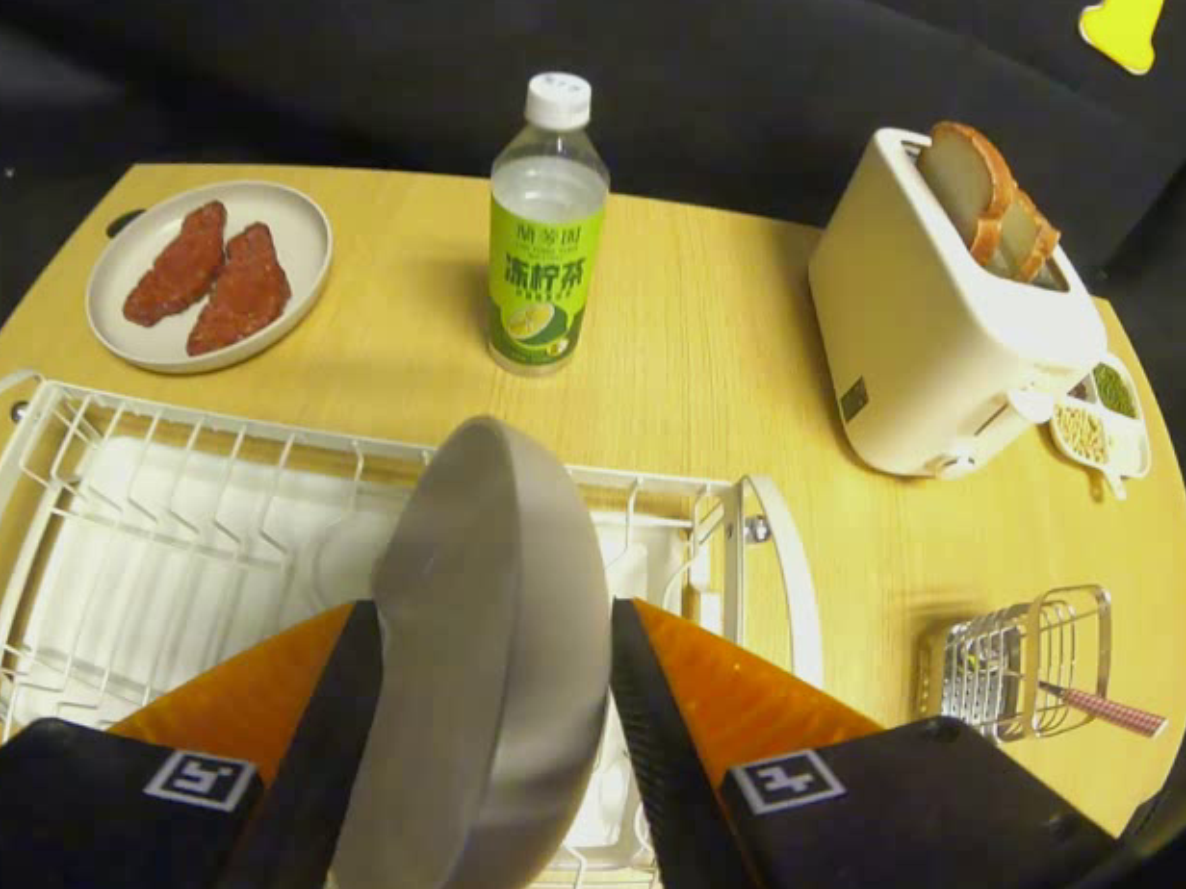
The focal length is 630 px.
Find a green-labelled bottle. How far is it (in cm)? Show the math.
Position in the image: (543, 228)
Opposite edges: (489, 219), (604, 221)
Span in the image = sqrt((604 - 489)**2 + (221 - 219)**2) = 115 px
Physical span ~ 5.7 cm
Depth = focal length * physical span / span in the image = 630 * 5.7 / 115 = 31.2 cm
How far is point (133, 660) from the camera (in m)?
0.252
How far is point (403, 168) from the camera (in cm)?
57.0
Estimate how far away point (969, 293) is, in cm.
25.3
